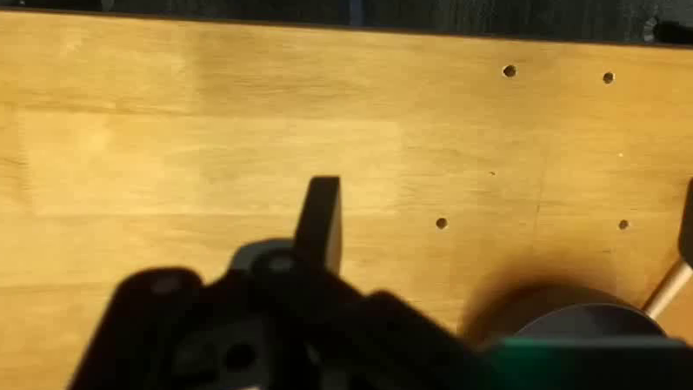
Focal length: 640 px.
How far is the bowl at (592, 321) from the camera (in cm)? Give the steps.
True span ~ 10.0 cm
Opposite edges: (526, 323), (652, 319)
Apparent span = sqrt((652 - 526)**2 + (323 - 319)**2) = 126 px
Distance from the camera = focal length * true span / apparent span = 640 * 10.0 / 126 = 50.8 cm
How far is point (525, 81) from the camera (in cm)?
49.3
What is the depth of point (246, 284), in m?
0.112
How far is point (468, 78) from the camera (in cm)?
48.6
